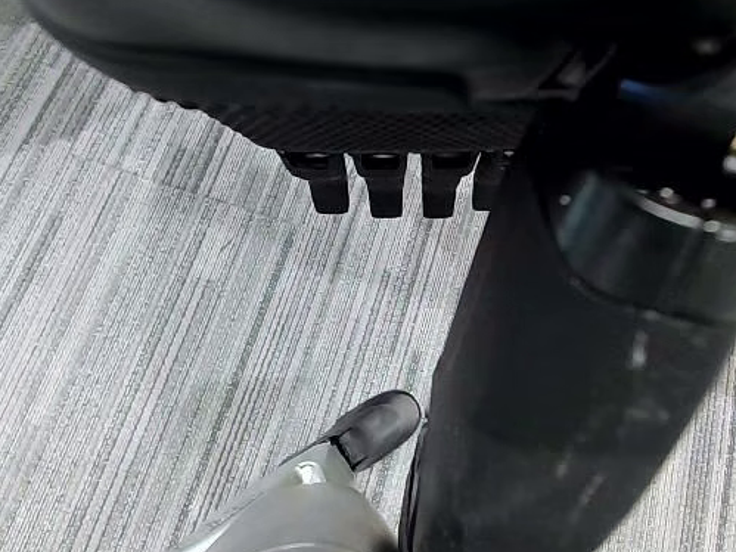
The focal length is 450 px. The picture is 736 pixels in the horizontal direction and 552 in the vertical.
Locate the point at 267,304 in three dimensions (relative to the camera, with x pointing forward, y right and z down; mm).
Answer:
(623, -132, 39)

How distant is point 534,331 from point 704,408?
2.390 feet

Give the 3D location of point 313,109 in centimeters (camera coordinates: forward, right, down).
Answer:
(7.1, -0.8, -2.6)

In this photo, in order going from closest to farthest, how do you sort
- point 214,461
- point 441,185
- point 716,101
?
1. point 716,101
2. point 441,185
3. point 214,461

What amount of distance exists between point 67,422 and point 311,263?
351mm

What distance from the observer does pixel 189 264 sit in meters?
0.64

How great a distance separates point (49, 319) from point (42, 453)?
0.535 feet

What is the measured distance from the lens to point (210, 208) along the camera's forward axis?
656mm

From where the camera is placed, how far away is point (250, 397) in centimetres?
59.7

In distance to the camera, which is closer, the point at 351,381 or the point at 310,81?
the point at 310,81

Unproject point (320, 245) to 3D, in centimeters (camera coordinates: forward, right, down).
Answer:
(64.0, -6.3, -4.2)

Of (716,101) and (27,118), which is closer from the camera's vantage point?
(716,101)

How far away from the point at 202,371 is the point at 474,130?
0.60 meters

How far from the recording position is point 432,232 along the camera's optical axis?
64.1 cm

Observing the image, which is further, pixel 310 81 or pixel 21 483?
pixel 21 483

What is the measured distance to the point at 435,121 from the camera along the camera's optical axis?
72mm

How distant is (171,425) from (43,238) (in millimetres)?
308

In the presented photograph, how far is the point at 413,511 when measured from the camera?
0.08m

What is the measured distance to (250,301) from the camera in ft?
2.05

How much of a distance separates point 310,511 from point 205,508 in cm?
52.1

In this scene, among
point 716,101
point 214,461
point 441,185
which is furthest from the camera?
point 214,461

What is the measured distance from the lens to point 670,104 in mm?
45

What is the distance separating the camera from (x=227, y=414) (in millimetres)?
593
